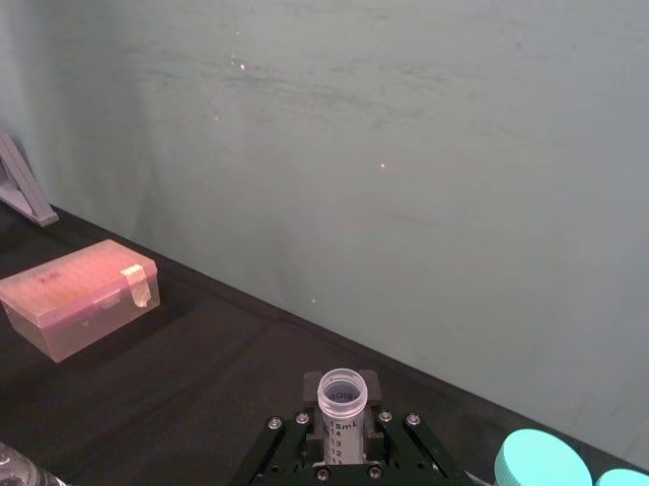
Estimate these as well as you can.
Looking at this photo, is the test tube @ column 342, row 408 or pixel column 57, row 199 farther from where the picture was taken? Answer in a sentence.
Looking at the test tube @ column 342, row 408 and pixel column 57, row 199, the one further back is pixel column 57, row 199.
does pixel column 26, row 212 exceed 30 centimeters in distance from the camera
Yes
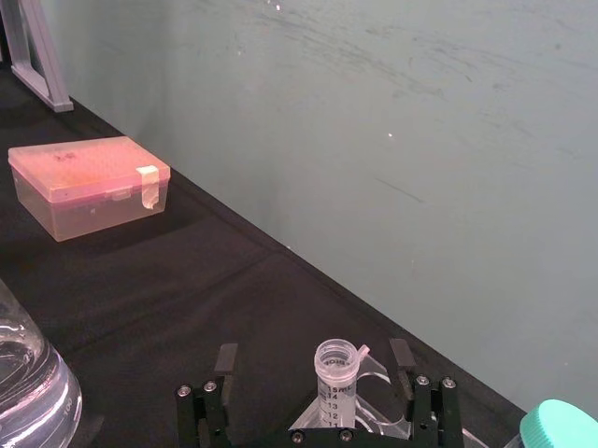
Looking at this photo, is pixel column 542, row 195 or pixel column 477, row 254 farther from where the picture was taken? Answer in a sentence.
Looking at pixel column 542, row 195 and pixel column 477, row 254, the one further back is pixel column 477, row 254.
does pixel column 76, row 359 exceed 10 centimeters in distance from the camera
Yes
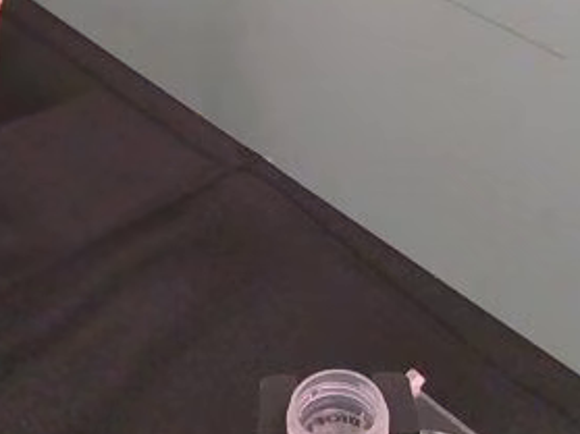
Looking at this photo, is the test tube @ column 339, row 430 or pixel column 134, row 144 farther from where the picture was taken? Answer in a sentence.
Looking at the test tube @ column 339, row 430 and pixel column 134, row 144, the one further back is pixel column 134, row 144.
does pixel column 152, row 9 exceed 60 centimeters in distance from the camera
Yes
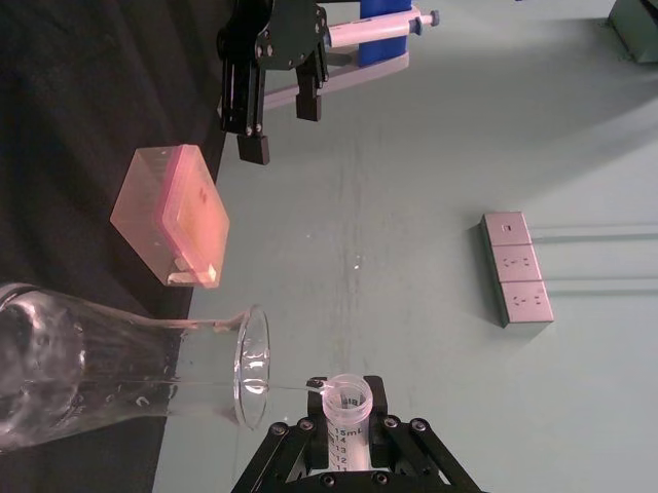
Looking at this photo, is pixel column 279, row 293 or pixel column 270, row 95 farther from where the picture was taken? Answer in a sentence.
Looking at pixel column 279, row 293 and pixel column 270, row 95, the one further back is pixel column 279, row 293.
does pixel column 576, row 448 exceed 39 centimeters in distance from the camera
Yes
